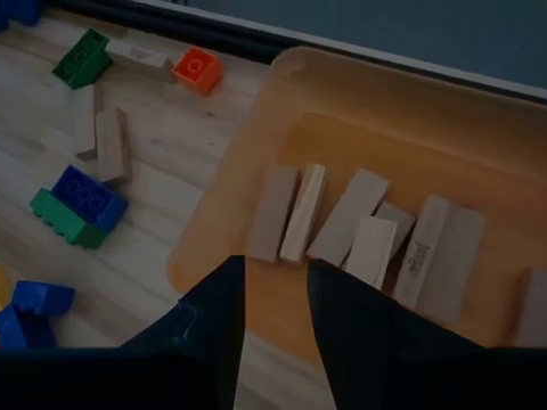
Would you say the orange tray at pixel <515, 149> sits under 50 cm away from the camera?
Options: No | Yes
Yes
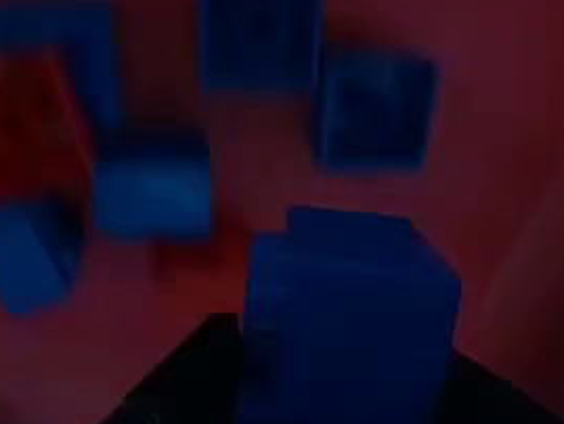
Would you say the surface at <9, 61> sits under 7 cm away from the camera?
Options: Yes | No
No
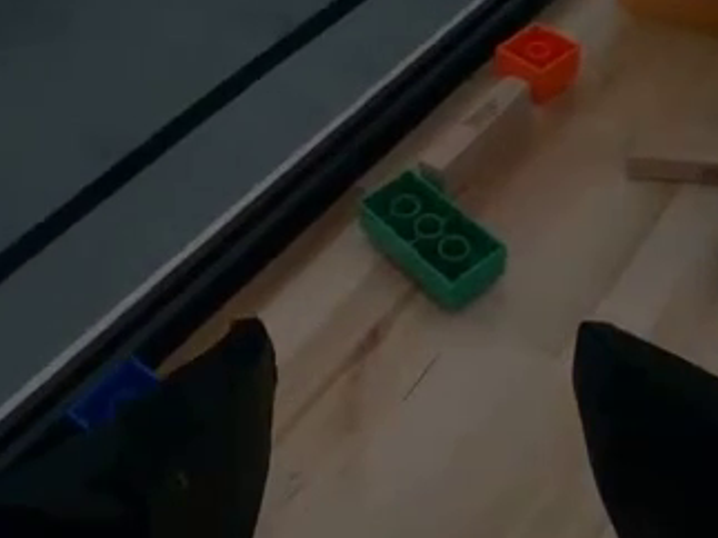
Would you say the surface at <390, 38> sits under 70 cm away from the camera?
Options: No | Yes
No
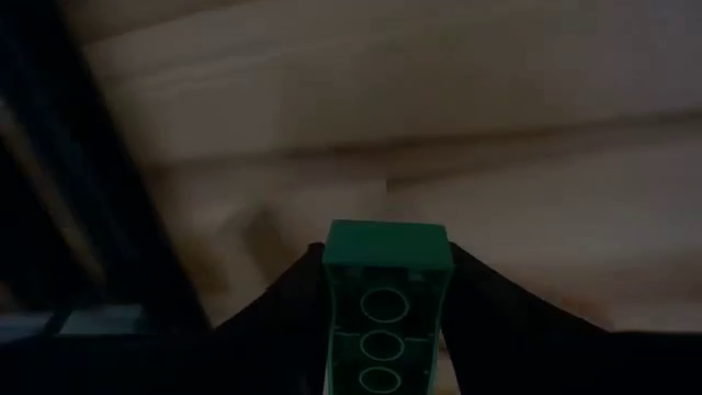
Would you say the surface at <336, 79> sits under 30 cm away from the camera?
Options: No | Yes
Yes
